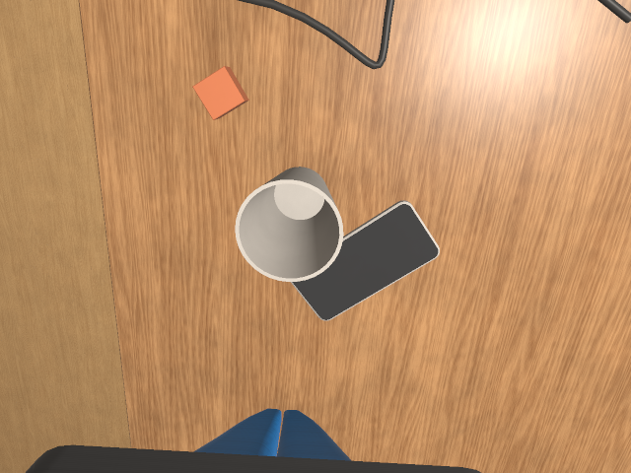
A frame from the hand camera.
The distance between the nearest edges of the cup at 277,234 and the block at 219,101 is 71 millimeters.
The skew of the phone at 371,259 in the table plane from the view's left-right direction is 35 degrees.
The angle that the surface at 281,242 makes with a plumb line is 6 degrees.
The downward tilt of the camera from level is 70 degrees.
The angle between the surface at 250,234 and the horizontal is 84 degrees.
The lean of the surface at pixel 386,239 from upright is 90 degrees.
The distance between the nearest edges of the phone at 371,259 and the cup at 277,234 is 32 millimeters.
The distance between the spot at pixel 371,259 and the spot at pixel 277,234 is 109 millimeters.
